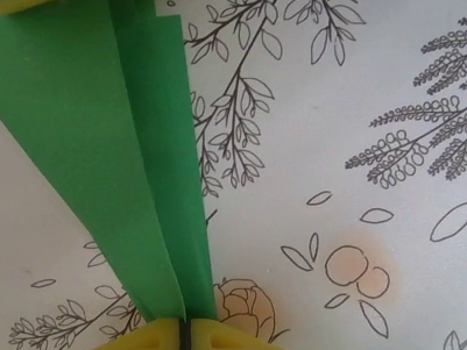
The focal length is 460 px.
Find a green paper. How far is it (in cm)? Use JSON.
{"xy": [42, 64], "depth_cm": 10.4}
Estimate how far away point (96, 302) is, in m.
0.10
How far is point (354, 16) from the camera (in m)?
0.10
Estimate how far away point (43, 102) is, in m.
0.10
